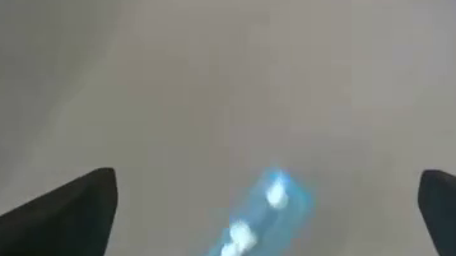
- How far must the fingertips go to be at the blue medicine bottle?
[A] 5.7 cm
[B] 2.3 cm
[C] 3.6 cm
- [A]
